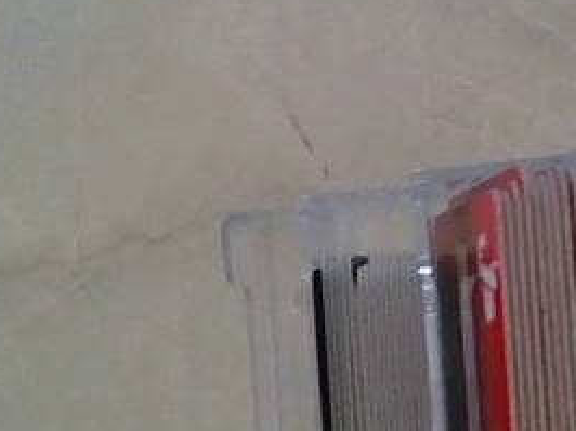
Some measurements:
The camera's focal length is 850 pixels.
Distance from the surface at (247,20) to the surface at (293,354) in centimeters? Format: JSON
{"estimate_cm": 8.0}
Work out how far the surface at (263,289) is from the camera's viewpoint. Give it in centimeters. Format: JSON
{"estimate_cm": 20.3}
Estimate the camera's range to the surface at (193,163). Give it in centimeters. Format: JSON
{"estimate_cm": 21.1}
